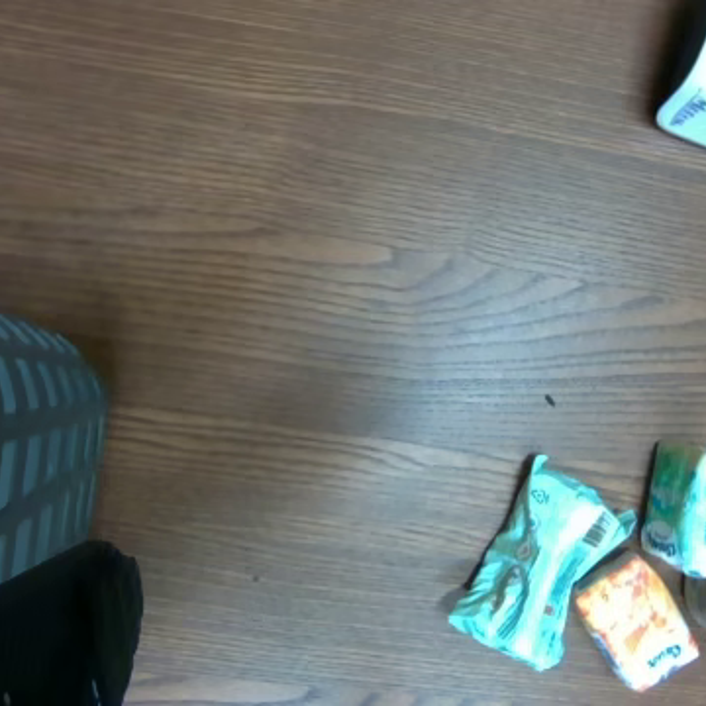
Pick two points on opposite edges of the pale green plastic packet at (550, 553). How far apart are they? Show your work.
Actual size ≈ 11.2 cm
Opposite edges: (497, 647), (588, 487)
Size in pixels = √((588 - 497)² + (647 - 487)²) = 184 px
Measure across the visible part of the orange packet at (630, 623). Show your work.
Actual size ≈ 5.5 cm
Opposite edges: (599, 644), (672, 597)
Size in pixels = √((672 - 599)² + (644 - 597)²) = 87 px
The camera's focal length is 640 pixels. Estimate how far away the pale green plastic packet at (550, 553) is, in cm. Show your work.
Distance = focal length · actual size / size in pixels = 640 · 11.2 / 184 = 39.0 cm
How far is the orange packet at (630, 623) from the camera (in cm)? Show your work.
Distance = focal length · actual size / size in pixels = 640 · 5.5 / 87 = 40.5 cm
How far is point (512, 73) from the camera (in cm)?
42.4
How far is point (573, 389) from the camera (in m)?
0.427
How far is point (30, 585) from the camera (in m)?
0.076
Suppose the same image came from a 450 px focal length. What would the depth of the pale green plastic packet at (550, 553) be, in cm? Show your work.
Distance = focal length · actual size / size in pixels = 450 · 11.2 / 184 = 27.4 cm
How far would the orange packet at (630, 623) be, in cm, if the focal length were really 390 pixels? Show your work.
Distance = focal length · actual size / size in pixels = 390 · 5.5 / 87 = 24.7 cm
